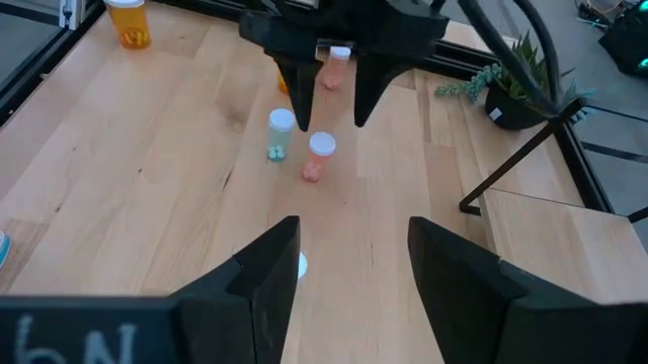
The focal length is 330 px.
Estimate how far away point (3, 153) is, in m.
0.318
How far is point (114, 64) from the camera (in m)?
0.412
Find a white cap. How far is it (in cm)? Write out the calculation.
Position in the image: (322, 141)
Edge pixels: (311, 138), (334, 149)
Span in the image = √((334 − 311)² + (149 − 138)²) = 25 px
Real span ≈ 2.6 cm
Distance = focal length × real span / span in the image = 330 × 2.6 / 25 = 34.3 cm
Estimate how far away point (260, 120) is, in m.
0.413
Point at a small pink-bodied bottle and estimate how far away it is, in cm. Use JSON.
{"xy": [334, 67], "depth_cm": 44.6}
